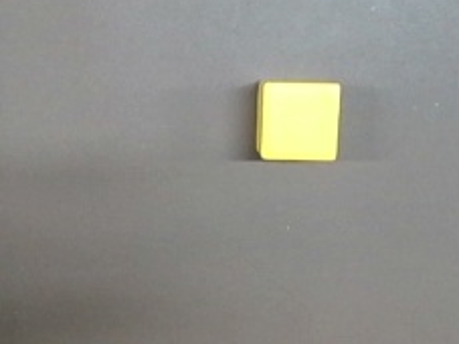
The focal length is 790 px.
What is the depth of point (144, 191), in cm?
56.9
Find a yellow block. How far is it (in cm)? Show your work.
Pixel: (296, 112)
Opposite edges: (257, 121), (338, 121)
Size in the image = 338 - 257 = 81 px
True size ~ 5.3 cm
Distance from the camera = focal length * true size / size in the image = 790 * 5.3 / 81 = 51.7 cm
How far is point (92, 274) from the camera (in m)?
0.584
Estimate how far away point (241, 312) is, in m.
0.589
